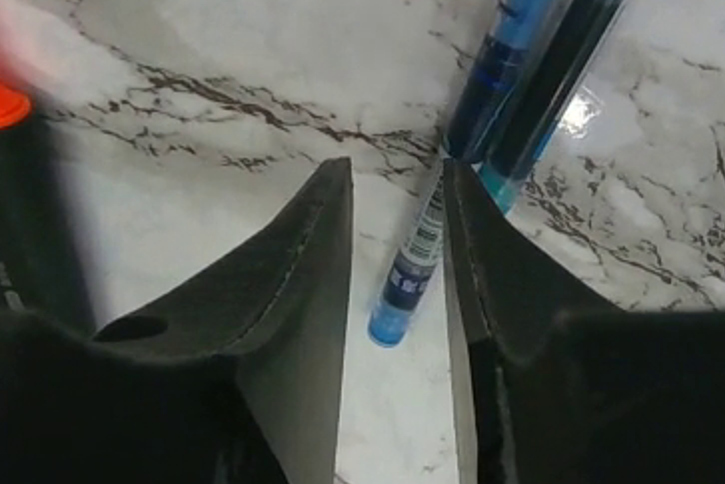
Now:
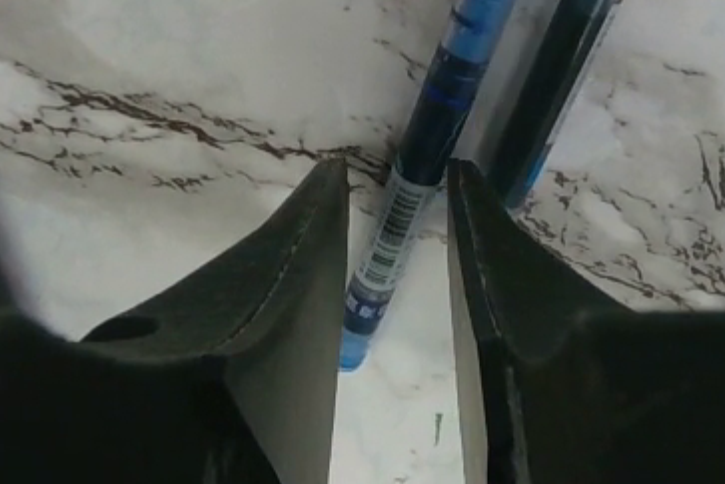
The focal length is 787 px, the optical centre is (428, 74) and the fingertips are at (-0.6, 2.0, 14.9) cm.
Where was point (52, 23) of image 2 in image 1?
[148, 11]
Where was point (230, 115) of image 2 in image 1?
[297, 99]
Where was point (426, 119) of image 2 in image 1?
[472, 103]
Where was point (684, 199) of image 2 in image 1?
[700, 186]
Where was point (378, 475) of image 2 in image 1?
[408, 462]
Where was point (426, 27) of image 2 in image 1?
[475, 21]
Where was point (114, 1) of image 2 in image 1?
out of view
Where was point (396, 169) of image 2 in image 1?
[444, 150]
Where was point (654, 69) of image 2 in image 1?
[674, 63]
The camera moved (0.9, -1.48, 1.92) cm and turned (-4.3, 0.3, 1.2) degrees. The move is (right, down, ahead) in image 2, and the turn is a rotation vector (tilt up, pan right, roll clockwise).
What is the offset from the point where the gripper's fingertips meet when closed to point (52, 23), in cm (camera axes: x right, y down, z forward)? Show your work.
Same point in image 1: (148, 11)
Lens distortion: small
With the camera's turn undone = (148, 11) rotated by (4.3, -0.3, -1.2) degrees = (139, -43)
Parallax in x = 139 − 52 = 87 px
Pixels from centre = 139 − 428 = -289 px
Depth = (focal length × move right − pixels from centre × move ahead) ÷ parallax = (787 × 0.9 − (-289) × 1.92) ÷ 87 = (708.3 − (-554.88)) ÷ 87 = 1263.18 ÷ 87 = 14.5 cm
Right of the camera = (x − centre x) × depth ÷ focal length = (52 − 428) × 14.5 ÷ 787 = -6.9 cm
Down from the camera = (y − centre y) × depth ÷ focal length = (23 − 74) × 14.5 ÷ 787 = -0.9 cm
From the fingertips = (right, down, depth) − fingertips = (-6.9, -0.9, 14.5) − (-0.6, 2.0, 14.9) = (-6.3, -2.9, -0.4) cm
Between the fingers? no
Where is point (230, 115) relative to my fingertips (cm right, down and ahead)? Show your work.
Same point in image 1: (297, 99)
Lens distortion: small
With the camera's turn undone = (297, 99) rotated by (4.3, -0.3, -1.2) degrees = (293, 43)
Parallax in y = 43 − 115 = -72 px
Pixels from centre = 43 − 74 = -31 px
Depth = (focal length × move down − pixels from centre × move ahead) ÷ parallax = (787 × (-1.48) − (-31) × 1.92) ÷ (-72) = (-1164.76 − (-59.52)) ÷ (-72) = -1105.24 ÷ (-72) = 15.4 cm
Right of the camera = (x − centre x) × depth ÷ focal length = (230 − 428) × 15.4 ÷ 787 = -3.9 cm
Down from the camera = (y − centre y) × depth ÷ focal length = (115 − 74) × 15.4 ÷ 787 = 0.8 cm
From the fingertips = (right, down, depth) − fingertips = (-3.9, 0.8, 15.4) − (-0.6, 2.0, 14.9) = (-3.3, -1.2, 0.5) cm
Between the fingers? maybe
